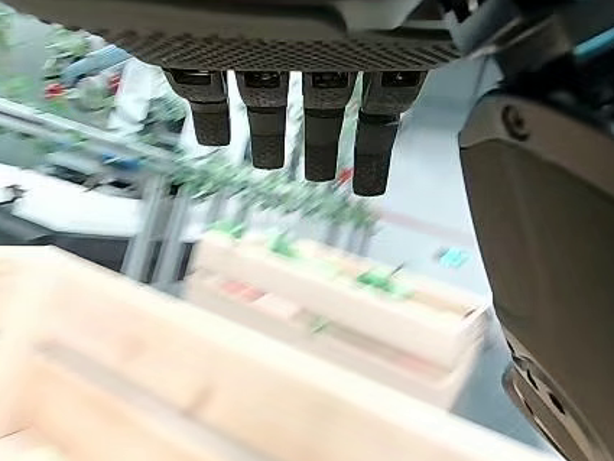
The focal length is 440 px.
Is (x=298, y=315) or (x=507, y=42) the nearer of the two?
(x=507, y=42)

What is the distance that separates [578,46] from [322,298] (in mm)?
578

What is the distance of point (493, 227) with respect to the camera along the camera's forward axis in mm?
79

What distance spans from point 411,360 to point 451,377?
0.048m

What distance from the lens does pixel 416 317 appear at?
563 millimetres

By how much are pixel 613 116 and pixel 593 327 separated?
0.033 m

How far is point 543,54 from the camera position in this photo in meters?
0.059

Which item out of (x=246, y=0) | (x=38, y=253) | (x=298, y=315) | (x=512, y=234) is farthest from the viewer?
(x=298, y=315)

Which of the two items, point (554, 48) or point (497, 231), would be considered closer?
point (554, 48)

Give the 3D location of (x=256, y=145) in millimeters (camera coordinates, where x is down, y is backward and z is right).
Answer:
(-34, -171, -20)

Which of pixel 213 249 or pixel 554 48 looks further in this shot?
pixel 213 249

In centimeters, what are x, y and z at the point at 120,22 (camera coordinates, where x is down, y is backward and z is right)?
(-2.9, -6.0, -2.6)

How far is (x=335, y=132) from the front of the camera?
0.158m

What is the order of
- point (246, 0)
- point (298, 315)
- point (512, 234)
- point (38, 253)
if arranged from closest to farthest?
point (246, 0) → point (512, 234) → point (38, 253) → point (298, 315)

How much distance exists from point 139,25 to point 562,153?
0.200 ft

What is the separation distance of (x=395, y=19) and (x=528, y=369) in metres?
0.071

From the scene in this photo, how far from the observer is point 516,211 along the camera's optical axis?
7.2 cm

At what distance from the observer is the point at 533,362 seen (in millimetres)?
87

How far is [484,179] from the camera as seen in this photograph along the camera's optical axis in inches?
2.96

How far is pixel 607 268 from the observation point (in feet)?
0.207

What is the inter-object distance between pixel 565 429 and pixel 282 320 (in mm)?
566

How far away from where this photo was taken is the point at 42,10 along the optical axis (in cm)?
5.5

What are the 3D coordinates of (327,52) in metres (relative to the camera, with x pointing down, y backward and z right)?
(-0.032, -0.078, 0.004)
